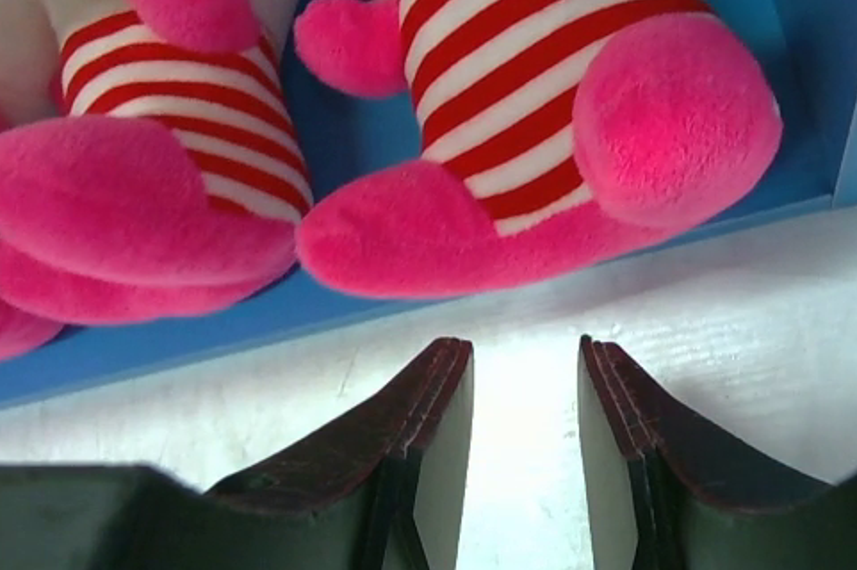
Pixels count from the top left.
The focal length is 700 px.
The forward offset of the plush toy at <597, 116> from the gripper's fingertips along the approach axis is 3cm.
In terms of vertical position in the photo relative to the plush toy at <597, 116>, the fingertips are further down.
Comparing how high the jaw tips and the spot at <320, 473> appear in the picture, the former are higher.
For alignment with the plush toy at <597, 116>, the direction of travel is right.
